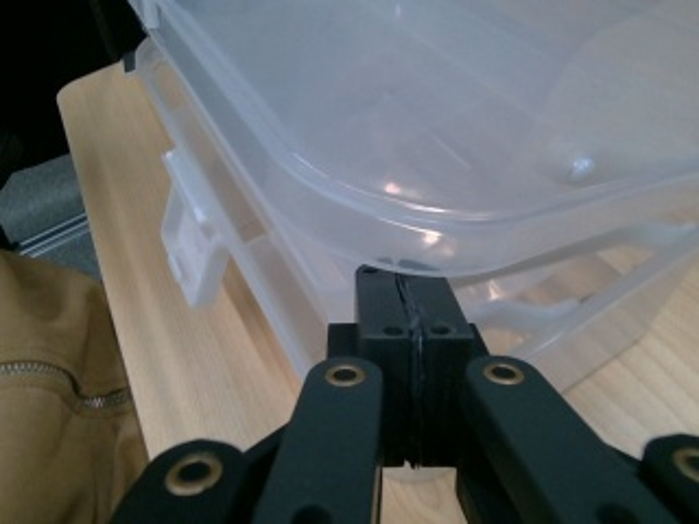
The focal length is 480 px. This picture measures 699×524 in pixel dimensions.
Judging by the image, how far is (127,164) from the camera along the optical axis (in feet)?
1.390

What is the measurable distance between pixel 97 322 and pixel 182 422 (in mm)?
126

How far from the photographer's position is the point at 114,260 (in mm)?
354

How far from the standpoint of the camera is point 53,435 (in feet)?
0.819

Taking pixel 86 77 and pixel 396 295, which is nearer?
pixel 396 295

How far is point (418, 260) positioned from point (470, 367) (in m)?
0.036

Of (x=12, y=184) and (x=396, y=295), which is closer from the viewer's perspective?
(x=396, y=295)

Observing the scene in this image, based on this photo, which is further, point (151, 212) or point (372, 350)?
point (151, 212)

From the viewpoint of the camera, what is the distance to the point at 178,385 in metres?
0.278

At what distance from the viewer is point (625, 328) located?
8.63 inches

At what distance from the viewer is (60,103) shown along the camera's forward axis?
514mm

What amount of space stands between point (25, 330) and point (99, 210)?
5.50 inches

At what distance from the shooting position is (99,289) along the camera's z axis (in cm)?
36.1

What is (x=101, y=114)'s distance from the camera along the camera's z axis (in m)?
0.486

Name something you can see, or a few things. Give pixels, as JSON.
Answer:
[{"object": "clear box", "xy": [464, 143]}]

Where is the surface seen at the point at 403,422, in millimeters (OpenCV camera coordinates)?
(9, 28, 82)

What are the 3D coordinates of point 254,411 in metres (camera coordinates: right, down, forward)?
(-0.051, 0.081, 0.258)

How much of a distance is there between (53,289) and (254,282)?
238 mm
